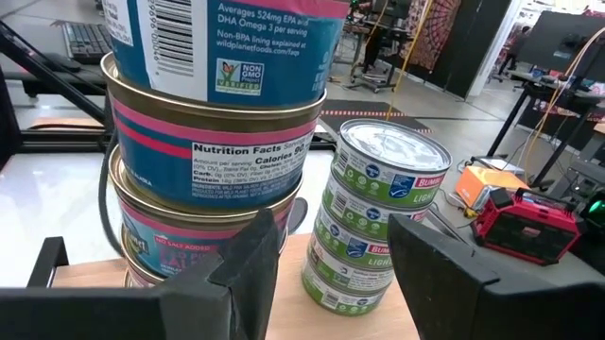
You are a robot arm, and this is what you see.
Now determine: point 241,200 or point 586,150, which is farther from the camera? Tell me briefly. That's point 586,150.
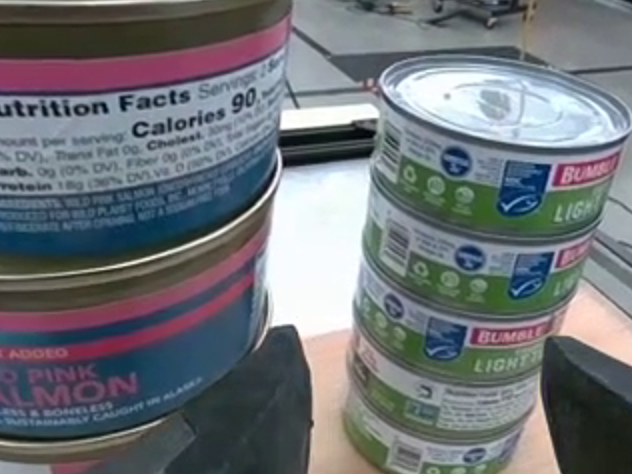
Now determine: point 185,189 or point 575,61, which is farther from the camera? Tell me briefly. That's point 575,61.
